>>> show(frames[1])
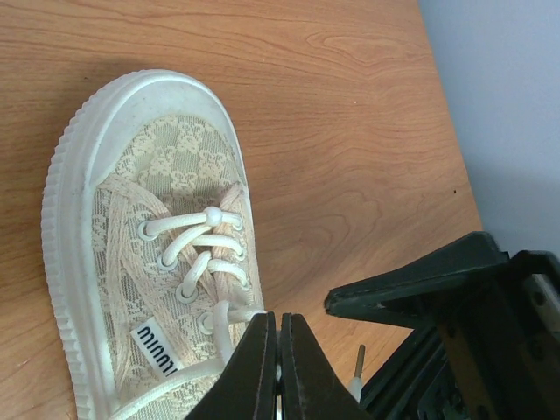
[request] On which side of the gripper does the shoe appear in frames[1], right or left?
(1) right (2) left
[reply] 2
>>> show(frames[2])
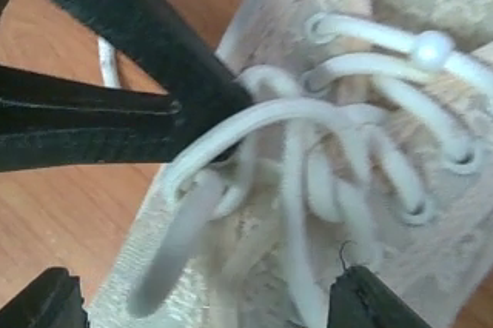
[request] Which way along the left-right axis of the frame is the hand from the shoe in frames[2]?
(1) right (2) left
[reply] 2
